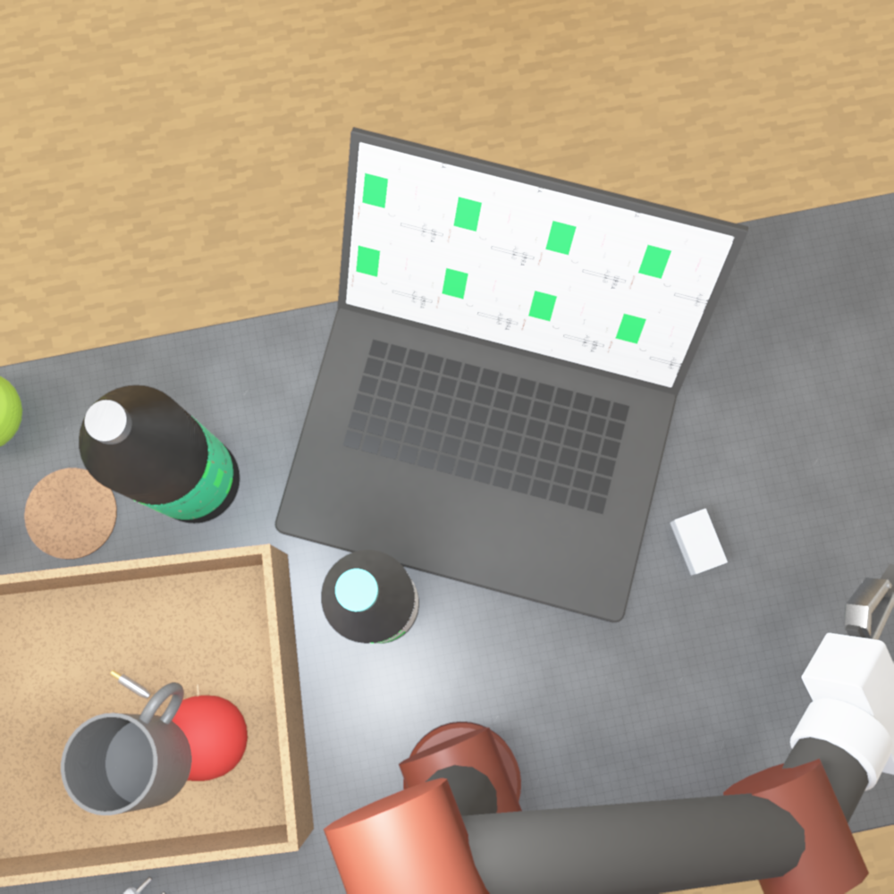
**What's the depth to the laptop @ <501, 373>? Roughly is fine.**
117 cm

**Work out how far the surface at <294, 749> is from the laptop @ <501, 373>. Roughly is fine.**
41 cm

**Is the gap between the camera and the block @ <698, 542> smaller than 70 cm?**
No

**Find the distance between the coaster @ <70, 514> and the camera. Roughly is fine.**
116 cm

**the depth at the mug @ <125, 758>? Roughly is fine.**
104 cm

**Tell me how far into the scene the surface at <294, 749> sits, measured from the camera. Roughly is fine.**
104 cm

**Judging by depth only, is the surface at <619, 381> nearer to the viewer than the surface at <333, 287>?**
Yes

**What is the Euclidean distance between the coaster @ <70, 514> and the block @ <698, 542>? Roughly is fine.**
61 cm

